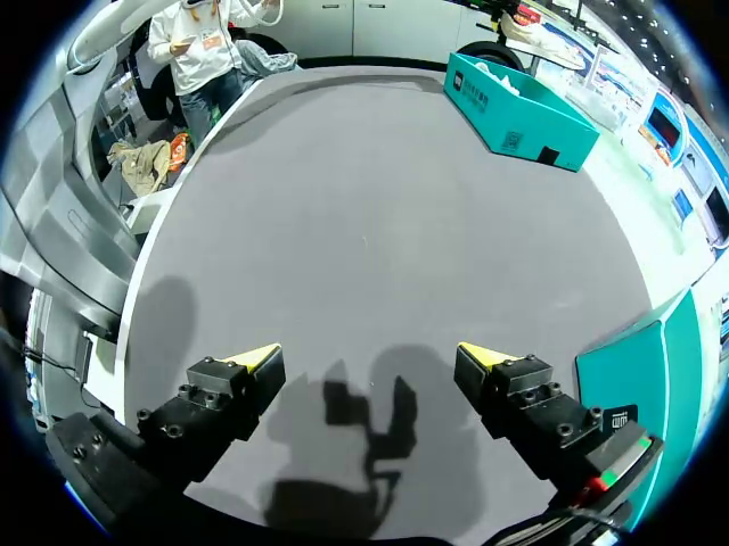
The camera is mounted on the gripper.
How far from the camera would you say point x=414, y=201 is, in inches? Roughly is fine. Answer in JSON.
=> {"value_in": 13}
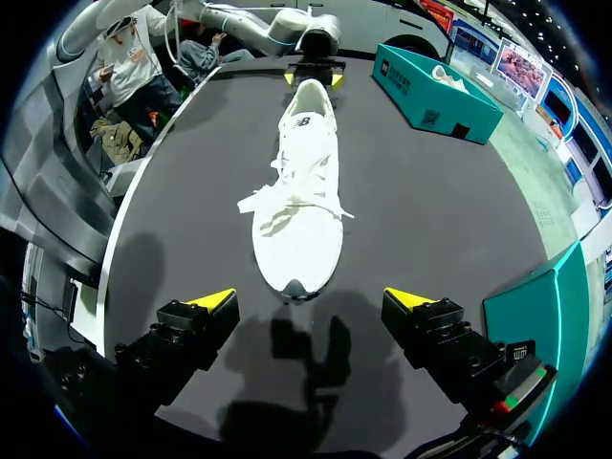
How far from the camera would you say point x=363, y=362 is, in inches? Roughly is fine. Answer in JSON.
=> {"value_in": 7}
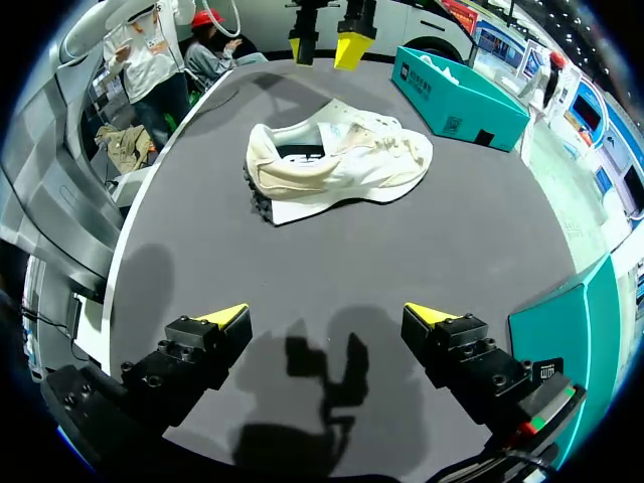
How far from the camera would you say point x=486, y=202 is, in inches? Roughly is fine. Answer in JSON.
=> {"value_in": 12}
